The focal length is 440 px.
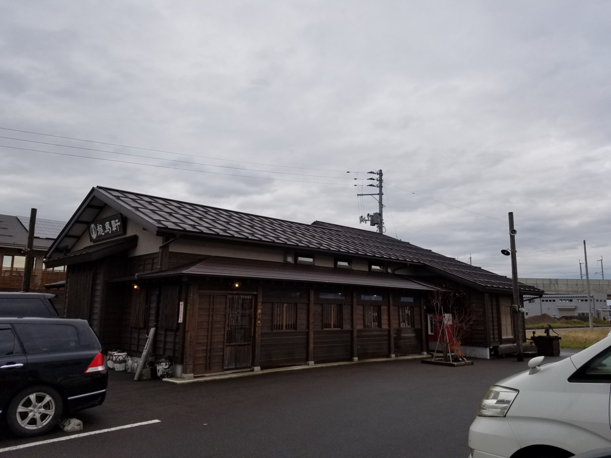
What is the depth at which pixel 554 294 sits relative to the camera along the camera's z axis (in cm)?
6369

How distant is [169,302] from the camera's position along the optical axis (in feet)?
38.9

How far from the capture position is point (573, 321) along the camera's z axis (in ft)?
164

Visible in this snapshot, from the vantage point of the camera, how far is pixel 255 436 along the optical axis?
247 inches

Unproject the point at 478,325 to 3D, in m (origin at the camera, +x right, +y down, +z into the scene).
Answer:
(7.09, 3.98, 18.12)

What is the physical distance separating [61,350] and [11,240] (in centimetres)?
2153

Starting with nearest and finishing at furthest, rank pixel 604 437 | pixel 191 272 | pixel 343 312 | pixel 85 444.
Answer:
pixel 604 437 → pixel 85 444 → pixel 191 272 → pixel 343 312

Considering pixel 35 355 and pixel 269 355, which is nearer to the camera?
pixel 35 355

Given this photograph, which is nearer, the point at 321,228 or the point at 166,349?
the point at 166,349

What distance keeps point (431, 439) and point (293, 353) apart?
7.62m

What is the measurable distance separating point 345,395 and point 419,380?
2973 millimetres

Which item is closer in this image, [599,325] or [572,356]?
[572,356]

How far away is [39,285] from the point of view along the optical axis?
24.4 m

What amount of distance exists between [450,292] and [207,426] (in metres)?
13.7

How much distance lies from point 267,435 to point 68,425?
112 inches

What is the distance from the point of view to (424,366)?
47.1 ft

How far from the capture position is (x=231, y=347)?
1201 cm

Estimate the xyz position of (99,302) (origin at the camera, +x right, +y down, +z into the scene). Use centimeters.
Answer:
(-635, 226, 1366)

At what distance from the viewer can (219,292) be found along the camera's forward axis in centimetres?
1188

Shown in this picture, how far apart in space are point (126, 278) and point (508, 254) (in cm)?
1393

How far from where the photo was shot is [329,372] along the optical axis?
12.6 m

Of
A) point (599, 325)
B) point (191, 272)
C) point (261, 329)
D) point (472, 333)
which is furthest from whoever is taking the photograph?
point (599, 325)

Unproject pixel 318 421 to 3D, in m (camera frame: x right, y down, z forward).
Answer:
(0.22, 3.10, 7.09)
